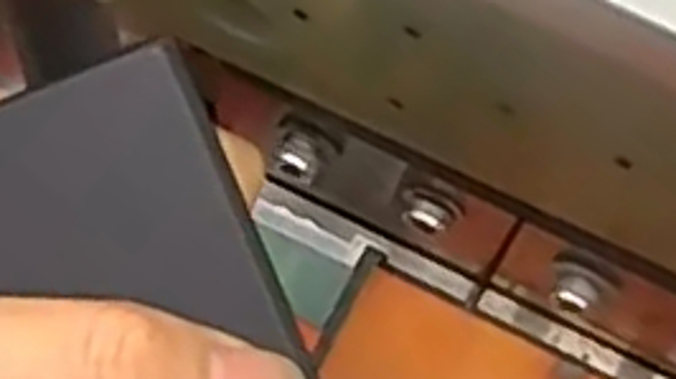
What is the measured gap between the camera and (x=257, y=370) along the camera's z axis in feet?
0.700

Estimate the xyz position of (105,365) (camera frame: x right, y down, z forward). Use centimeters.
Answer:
(-3.3, 2.4, 19.8)

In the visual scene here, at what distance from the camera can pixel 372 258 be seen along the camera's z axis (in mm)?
286

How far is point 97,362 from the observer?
0.650ft

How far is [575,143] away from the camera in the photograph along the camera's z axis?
0.209 m

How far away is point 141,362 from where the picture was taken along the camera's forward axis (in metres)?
0.200

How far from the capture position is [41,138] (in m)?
0.211

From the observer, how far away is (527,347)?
28.9 centimetres

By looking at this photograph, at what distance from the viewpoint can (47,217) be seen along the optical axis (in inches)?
8.27

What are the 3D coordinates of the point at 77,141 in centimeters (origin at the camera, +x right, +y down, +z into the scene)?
(-3.9, -0.7, 21.2)

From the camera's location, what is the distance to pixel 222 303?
0.217m
